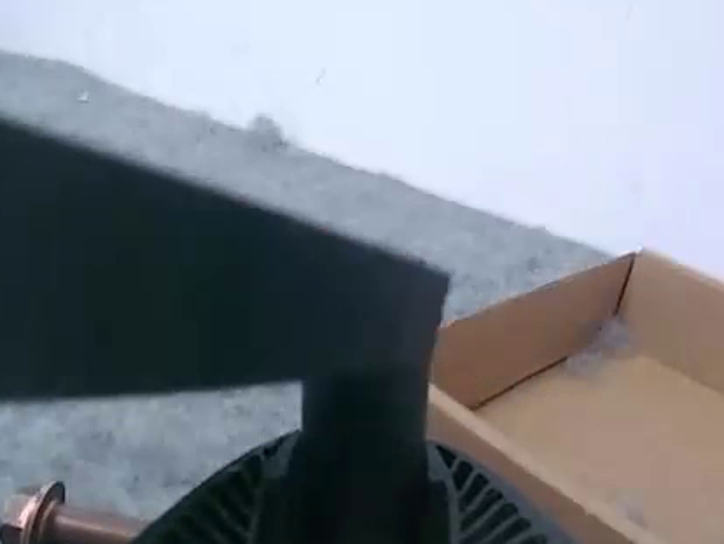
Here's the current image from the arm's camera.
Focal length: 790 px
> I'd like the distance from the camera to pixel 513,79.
47.4 cm
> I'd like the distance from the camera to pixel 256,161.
54.2 cm
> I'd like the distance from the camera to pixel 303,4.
54.4 cm
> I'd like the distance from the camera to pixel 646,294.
33.7 cm
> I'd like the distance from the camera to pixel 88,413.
26.0 cm
